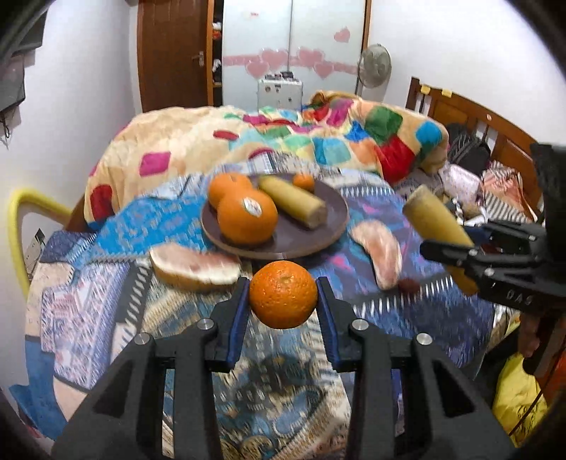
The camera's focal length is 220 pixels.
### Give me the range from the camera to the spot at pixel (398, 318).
About 180 millimetres

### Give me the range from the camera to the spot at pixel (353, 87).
About 1832 millimetres

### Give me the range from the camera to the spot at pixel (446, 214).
About 144 millimetres

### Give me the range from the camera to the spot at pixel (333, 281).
About 217 millimetres

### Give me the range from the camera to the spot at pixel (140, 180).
About 473 millimetres

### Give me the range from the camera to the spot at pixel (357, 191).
About 349 millimetres

